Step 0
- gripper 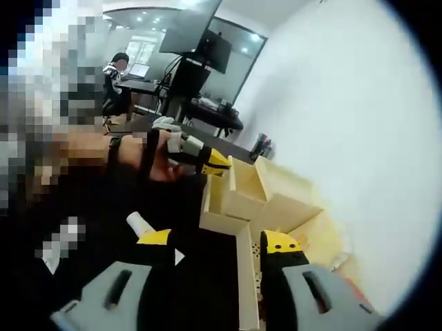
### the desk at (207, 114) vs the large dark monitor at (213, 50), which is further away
The desk

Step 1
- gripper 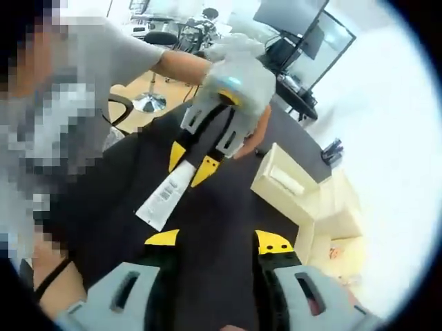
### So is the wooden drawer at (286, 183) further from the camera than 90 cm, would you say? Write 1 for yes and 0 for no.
0

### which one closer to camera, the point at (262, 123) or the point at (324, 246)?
The point at (262, 123)

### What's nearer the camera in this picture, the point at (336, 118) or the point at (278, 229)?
The point at (278, 229)

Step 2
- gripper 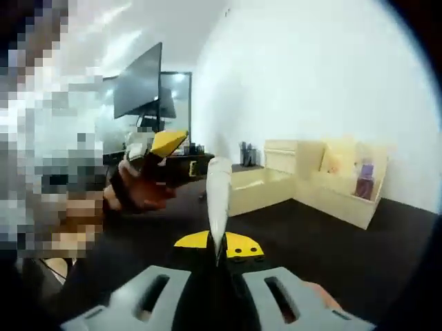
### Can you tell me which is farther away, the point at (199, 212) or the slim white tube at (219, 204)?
The point at (199, 212)

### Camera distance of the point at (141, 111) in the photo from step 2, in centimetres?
85.5 cm

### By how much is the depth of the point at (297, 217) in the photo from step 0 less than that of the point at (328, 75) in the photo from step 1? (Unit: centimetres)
114.5 cm

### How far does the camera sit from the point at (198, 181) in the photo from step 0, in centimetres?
40.7 cm

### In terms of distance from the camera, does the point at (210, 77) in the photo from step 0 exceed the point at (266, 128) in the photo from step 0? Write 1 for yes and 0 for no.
1

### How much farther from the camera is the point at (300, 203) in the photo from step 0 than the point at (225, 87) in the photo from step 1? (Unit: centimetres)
12.4 cm

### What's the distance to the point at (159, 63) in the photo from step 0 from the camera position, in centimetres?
203.6 cm

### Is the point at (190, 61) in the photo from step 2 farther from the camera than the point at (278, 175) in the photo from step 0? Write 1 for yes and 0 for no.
1

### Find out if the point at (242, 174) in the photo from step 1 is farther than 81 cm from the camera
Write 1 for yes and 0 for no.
0

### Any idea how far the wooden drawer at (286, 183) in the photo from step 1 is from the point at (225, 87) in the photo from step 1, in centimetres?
32.2 cm

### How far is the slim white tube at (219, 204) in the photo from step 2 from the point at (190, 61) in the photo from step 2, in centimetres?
283.8 cm

